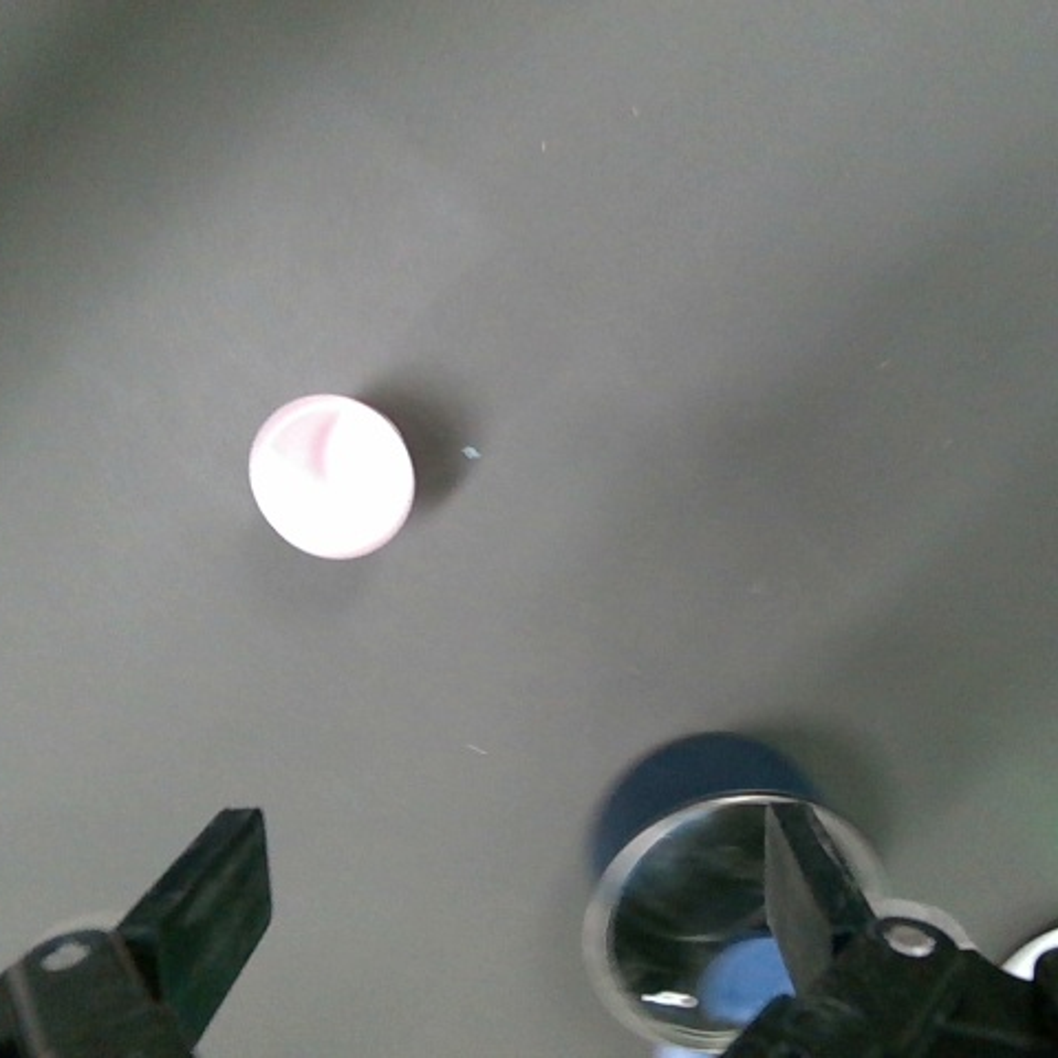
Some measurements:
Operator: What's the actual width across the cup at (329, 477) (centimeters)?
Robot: Approximately 7.8cm.
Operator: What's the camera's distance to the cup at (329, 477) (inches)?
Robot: Approximately 16.9in.
